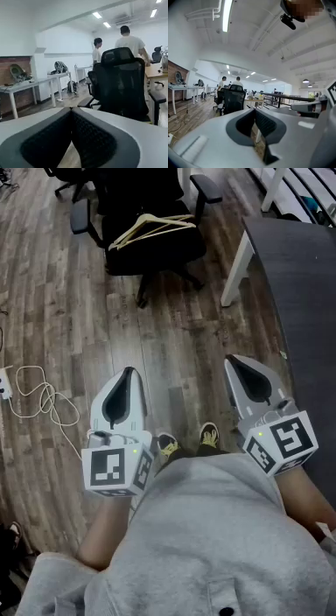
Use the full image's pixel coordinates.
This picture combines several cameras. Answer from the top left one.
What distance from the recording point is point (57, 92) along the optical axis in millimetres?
4125

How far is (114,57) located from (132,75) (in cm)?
26.1

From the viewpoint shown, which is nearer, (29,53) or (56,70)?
(29,53)

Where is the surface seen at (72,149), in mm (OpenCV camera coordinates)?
(-135, 852, 1524)

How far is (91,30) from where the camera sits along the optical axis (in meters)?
6.515

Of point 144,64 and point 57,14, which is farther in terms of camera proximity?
point 57,14

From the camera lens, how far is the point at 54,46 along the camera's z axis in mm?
3954

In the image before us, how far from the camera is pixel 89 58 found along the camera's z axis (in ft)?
22.351

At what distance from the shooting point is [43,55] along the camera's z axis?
3.377m

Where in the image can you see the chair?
(122, 80)

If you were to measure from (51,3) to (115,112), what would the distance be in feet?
9.692

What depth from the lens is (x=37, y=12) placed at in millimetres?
2761

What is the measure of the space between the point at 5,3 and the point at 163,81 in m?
4.989

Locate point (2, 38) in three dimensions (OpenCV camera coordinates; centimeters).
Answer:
(-190.5, -96.6, 221.2)

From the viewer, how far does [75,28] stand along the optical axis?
5298 millimetres

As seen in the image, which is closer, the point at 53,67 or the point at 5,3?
the point at 5,3

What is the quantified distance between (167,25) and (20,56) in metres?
6.556

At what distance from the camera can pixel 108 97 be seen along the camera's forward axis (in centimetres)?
125.2
